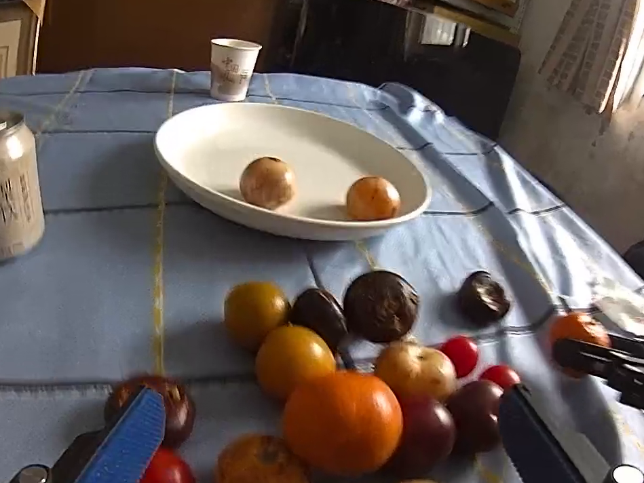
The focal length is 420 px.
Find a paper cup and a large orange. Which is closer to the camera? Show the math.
Paper cup: at (232, 55), depth ≈ 50.5 cm
Large orange: at (341, 420), depth ≈ 14.4 cm
Compare the depths: 14.4 < 50.5
Closer: large orange
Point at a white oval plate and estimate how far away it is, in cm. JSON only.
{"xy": [205, 147], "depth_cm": 38.5}
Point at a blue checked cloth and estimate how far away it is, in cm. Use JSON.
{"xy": [123, 288], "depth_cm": 23.6}
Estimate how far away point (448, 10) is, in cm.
134.7
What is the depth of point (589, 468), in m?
0.067
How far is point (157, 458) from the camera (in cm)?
14.1
